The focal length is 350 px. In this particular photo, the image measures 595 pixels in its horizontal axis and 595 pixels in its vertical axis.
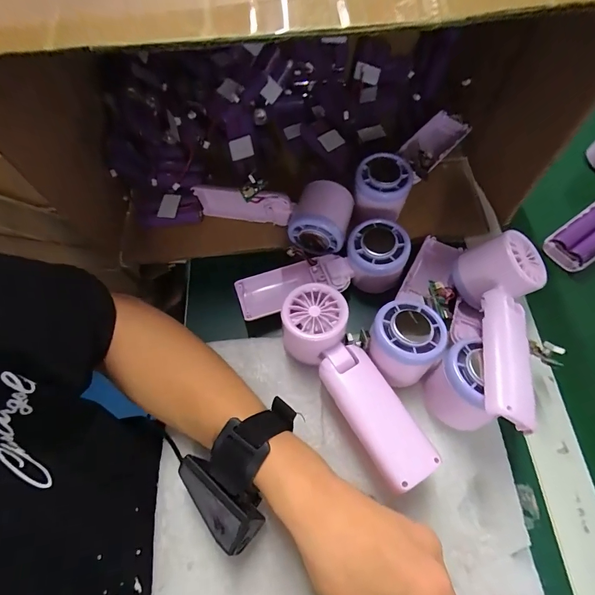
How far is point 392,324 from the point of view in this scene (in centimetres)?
27.3

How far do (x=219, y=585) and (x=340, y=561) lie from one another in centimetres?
10.5

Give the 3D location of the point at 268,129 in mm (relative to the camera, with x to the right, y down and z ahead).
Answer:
(-33, -193, 399)

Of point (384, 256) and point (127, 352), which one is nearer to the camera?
point (127, 352)

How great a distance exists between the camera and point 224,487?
0.796 feet

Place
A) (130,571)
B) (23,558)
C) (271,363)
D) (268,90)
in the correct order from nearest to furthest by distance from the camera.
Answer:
(23,558), (130,571), (271,363), (268,90)

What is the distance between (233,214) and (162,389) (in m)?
0.205

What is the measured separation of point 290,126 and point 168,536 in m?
0.428

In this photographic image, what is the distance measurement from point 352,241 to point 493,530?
0.837 ft

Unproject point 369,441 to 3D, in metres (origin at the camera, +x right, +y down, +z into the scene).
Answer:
(0.052, 0.105, 0.254)

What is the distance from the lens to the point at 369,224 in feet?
1.069

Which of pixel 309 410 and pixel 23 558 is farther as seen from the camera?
pixel 309 410

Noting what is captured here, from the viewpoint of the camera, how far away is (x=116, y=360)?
27.3 centimetres

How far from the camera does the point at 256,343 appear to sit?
1.070 feet

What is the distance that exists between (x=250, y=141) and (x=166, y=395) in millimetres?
281

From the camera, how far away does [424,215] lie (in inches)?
14.85

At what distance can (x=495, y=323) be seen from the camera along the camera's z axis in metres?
0.266

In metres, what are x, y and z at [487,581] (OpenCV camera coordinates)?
(0.135, 0.201, 0.246)

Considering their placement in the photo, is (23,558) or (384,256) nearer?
(23,558)

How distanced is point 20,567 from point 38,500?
0.105 ft

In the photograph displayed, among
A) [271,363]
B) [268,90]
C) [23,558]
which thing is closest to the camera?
[23,558]

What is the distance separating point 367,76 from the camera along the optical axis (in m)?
0.431

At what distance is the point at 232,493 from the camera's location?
240mm
